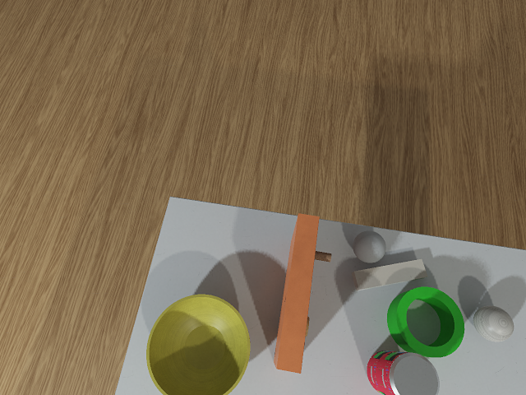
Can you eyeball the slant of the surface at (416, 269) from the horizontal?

0 deg

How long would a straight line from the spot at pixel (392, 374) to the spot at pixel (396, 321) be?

11.0 cm

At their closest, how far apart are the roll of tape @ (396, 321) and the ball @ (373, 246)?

6.6 cm

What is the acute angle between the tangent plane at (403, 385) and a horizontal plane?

0 deg

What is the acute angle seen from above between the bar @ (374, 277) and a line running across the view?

10 deg

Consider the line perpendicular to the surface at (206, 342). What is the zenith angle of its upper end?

0 deg

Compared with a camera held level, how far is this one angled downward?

68 deg

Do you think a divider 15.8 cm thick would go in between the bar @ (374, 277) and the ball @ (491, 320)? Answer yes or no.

No

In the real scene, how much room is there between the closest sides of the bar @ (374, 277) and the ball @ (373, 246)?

0.9 cm

